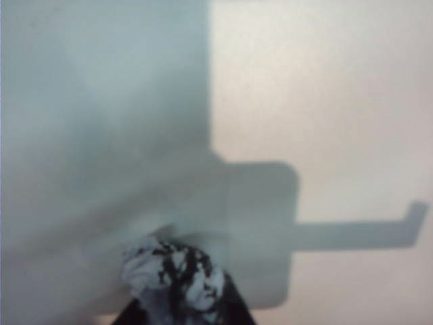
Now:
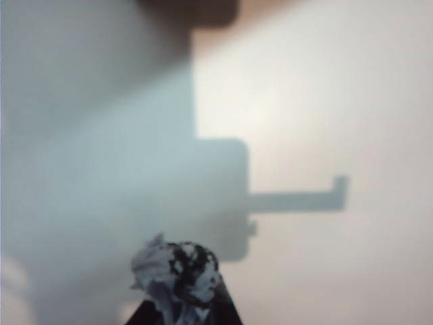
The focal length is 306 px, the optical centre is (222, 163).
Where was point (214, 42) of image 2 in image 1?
out of view
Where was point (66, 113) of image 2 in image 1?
out of view
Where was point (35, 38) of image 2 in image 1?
out of view
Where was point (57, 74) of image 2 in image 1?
out of view
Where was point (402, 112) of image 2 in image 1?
out of view
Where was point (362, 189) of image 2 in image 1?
out of view
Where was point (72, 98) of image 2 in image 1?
out of view
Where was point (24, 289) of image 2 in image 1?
out of view
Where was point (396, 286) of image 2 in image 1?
out of view
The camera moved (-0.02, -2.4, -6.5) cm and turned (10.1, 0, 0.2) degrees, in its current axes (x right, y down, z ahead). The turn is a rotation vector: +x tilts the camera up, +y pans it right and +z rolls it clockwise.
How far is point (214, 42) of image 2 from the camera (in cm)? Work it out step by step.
Match in image 1: out of view, so can't triangulate
Depth by eye ≈ 12.4 cm
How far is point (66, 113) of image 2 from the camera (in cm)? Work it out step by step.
Match in image 1: out of view, so can't triangulate
Depth by eye ≈ 13.3 cm
